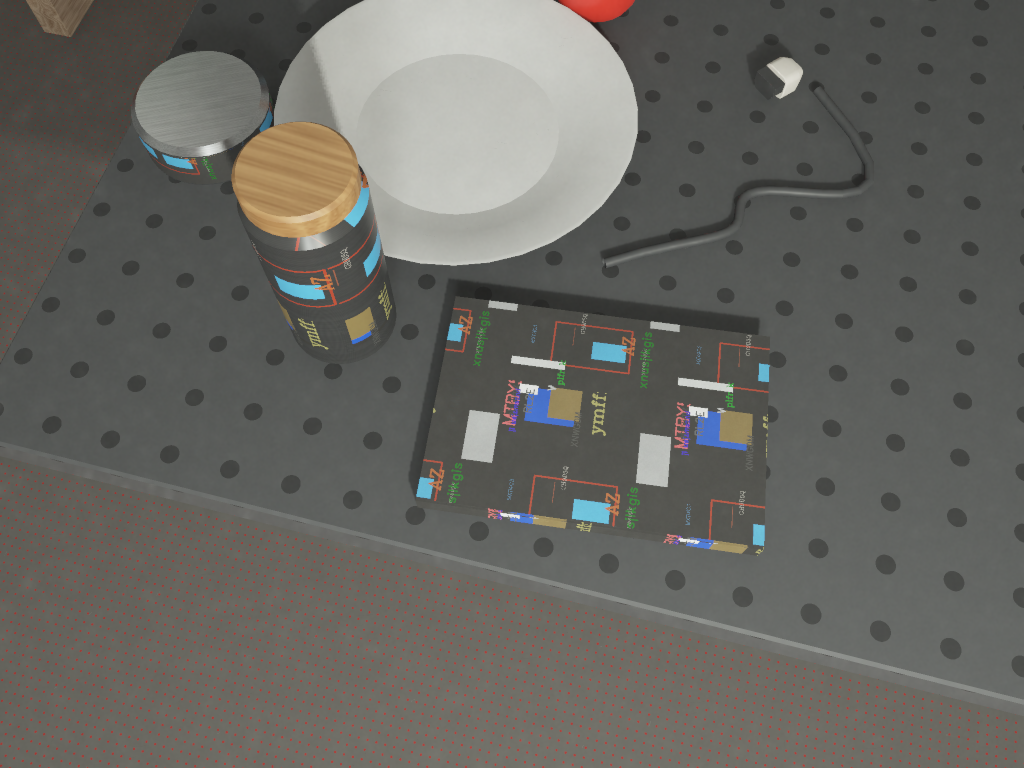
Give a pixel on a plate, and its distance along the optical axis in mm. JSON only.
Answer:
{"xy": [470, 120], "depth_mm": 595}

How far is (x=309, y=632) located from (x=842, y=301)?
79.7 cm

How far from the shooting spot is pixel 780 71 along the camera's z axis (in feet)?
1.952

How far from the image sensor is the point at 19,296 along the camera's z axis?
4.262 feet

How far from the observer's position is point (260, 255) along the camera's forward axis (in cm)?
43.2

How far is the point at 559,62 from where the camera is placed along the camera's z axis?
0.607 metres

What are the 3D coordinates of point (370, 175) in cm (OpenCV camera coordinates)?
(-9.0, -13.2, 57.6)

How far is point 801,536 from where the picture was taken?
1.586 feet

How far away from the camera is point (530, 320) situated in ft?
1.714

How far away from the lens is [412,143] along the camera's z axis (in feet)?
1.925

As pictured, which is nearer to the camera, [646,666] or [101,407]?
[101,407]

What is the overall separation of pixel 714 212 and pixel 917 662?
11.14 inches

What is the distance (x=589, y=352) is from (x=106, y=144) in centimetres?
117.9

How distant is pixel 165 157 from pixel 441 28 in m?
0.205

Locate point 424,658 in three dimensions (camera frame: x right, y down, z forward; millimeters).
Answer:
(-105, 330, 1093)

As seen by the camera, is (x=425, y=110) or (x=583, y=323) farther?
(x=425, y=110)

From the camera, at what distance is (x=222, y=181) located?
1.875ft
